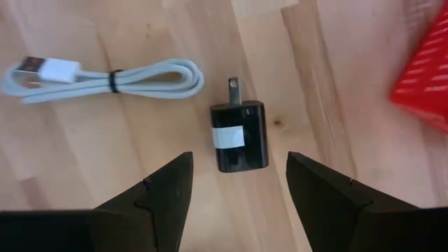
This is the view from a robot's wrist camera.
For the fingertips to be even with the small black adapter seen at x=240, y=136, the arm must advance 0.04 m.
